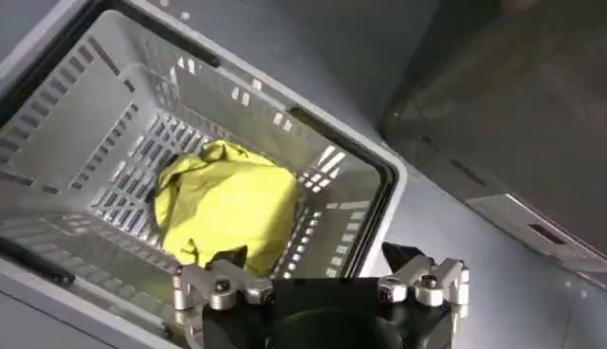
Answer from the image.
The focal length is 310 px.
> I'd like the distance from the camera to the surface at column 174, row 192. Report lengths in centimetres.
about 43.8 centimetres
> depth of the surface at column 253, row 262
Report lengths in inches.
about 17.1 inches
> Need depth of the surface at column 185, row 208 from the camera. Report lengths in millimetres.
about 410 millimetres
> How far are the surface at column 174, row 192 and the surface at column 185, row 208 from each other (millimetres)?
about 43 millimetres
